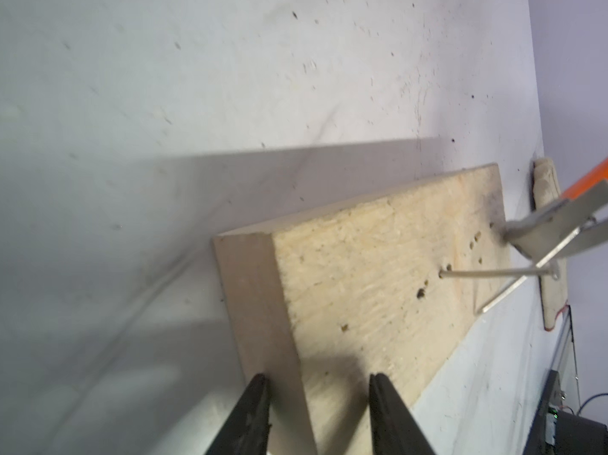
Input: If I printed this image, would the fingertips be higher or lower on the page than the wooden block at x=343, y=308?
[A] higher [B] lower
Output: B
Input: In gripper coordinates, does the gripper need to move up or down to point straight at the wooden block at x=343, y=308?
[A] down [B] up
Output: B
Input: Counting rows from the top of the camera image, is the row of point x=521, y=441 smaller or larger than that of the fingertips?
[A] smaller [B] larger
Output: B
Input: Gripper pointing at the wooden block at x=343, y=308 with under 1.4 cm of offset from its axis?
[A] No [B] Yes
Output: A
